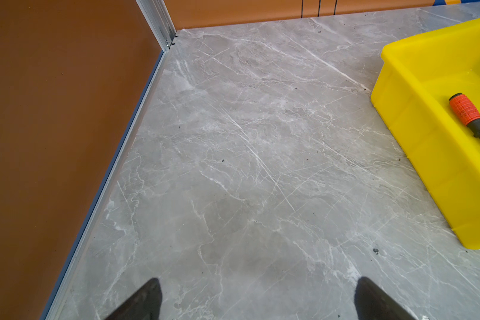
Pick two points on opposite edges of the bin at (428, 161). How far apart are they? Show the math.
Real span: about 25.1 cm
Edges: (461, 23), (461, 242)
Span in the image = 242 - 23 = 219 px
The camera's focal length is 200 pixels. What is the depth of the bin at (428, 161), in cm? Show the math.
Distance from the camera = focal length * real span / span in the image = 200 * 25.1 / 219 = 22.9 cm
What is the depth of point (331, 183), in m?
0.26
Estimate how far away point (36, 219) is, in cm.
26.0
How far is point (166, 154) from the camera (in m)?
0.31
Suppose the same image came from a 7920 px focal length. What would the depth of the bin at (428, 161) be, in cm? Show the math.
Distance from the camera = focal length * real span / span in the image = 7920 * 25.1 / 219 = 907.7 cm
